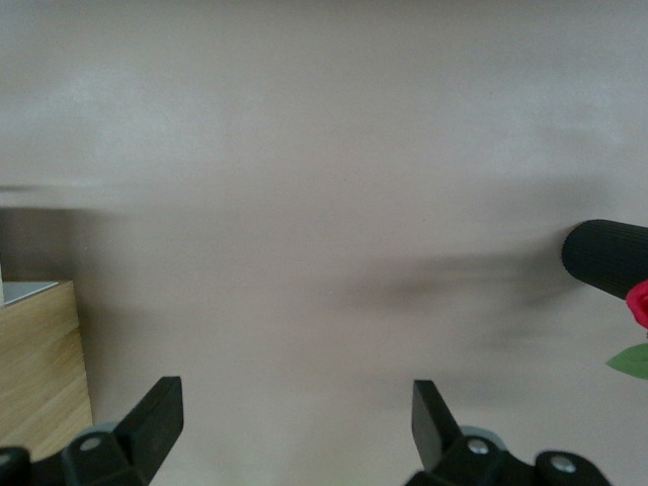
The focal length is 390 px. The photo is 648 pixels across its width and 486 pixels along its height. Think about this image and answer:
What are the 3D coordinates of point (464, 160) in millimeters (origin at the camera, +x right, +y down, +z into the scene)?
(199, -122, 564)

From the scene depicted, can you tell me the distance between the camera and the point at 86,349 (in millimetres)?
633

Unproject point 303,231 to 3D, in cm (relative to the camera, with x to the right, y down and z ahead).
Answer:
(-3.5, -2.0, 58.8)

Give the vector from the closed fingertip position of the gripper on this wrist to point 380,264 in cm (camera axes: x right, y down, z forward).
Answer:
(9.2, -2.9, 43.2)

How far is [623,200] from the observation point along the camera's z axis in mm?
570

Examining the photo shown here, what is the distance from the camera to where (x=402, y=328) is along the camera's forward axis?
24.17 inches

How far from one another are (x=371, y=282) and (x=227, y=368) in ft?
0.89

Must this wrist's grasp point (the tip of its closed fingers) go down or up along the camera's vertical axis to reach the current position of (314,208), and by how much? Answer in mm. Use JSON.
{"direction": "up", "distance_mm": 114}

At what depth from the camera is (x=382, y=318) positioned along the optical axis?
61.2 centimetres

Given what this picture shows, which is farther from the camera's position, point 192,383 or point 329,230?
point 192,383

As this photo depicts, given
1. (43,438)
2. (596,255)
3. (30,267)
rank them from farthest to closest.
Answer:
1. (30,267)
2. (43,438)
3. (596,255)

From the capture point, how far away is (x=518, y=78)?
1.777ft

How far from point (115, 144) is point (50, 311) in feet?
0.86

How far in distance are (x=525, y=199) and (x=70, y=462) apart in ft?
1.98

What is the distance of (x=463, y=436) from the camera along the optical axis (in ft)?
0.37

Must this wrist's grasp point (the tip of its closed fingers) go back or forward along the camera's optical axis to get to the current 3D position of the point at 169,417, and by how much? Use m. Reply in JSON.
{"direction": "back", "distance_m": 0.024}

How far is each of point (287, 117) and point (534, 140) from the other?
1.164 feet

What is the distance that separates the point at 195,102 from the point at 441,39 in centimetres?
35.4

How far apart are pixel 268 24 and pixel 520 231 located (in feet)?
1.53

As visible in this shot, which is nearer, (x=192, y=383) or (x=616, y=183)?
(x=616, y=183)

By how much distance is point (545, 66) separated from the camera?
538mm

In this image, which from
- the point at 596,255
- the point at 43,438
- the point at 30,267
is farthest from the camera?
the point at 30,267

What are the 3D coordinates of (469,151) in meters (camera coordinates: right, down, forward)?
(0.205, -0.134, 0.562)

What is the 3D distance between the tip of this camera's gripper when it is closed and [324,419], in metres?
0.54

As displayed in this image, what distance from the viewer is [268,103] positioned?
21.83 inches

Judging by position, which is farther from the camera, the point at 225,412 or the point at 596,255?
the point at 225,412

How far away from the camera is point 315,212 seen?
0.58 m
